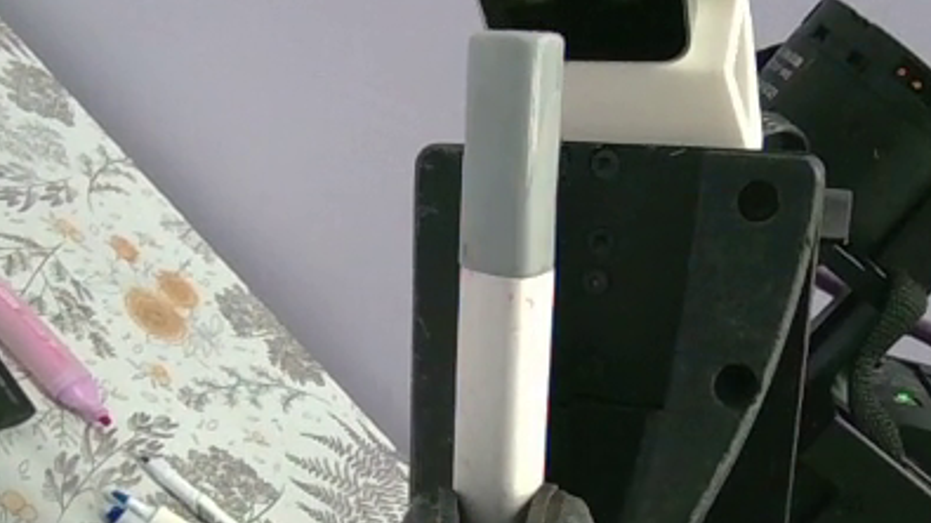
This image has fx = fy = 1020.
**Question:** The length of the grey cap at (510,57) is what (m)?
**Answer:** 0.027 m.

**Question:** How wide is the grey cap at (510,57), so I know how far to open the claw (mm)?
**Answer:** 11 mm.

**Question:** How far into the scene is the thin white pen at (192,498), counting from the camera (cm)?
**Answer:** 49.1 cm.

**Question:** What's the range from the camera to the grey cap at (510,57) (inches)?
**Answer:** 4.5 in.

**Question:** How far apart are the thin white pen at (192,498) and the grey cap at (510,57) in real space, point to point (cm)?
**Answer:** 41.8 cm.

